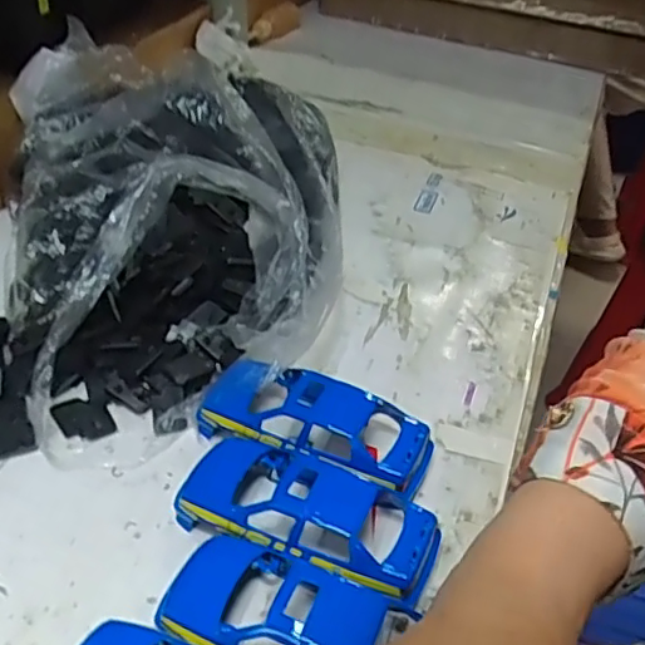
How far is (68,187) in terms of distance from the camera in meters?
0.487

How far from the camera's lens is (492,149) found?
68.4 centimetres

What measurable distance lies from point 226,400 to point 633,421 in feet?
0.705

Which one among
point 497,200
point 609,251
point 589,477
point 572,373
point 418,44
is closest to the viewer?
point 589,477

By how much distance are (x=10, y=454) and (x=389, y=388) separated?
21.4cm

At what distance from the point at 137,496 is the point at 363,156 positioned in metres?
0.394

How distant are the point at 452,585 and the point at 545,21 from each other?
2.638ft

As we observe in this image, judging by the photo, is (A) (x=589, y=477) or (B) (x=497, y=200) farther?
(B) (x=497, y=200)

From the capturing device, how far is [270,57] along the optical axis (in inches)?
32.48

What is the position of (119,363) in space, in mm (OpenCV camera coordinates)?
(-120, 24, 431)

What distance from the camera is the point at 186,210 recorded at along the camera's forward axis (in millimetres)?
544

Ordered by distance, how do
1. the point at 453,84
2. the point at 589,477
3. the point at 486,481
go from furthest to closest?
the point at 453,84 > the point at 486,481 > the point at 589,477

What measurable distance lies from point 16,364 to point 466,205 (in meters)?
0.368

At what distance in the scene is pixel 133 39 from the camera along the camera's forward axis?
2.234ft

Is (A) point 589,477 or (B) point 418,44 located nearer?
(A) point 589,477

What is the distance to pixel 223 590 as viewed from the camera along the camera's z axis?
0.314m

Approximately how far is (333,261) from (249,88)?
0.764 feet

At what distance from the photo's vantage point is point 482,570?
0.732ft

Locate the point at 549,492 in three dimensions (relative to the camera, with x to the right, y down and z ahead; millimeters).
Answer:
(80, 60, 242)

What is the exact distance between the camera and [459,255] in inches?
20.99

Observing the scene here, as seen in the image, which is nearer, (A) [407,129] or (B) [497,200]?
(B) [497,200]

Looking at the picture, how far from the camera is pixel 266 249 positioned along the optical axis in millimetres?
484

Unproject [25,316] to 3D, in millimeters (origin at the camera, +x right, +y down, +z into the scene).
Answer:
(-177, -3, 441)
